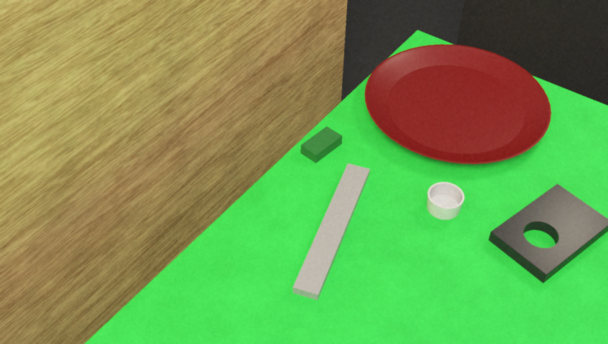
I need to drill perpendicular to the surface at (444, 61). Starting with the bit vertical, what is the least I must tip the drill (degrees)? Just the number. 21
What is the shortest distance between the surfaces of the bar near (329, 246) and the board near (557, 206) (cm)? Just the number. 17.4
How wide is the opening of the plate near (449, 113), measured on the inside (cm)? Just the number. 26.8
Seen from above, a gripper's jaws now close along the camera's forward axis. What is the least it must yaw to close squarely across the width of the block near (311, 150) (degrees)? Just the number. 47
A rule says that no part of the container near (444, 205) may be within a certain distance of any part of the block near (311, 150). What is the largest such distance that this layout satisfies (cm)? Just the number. 15.4
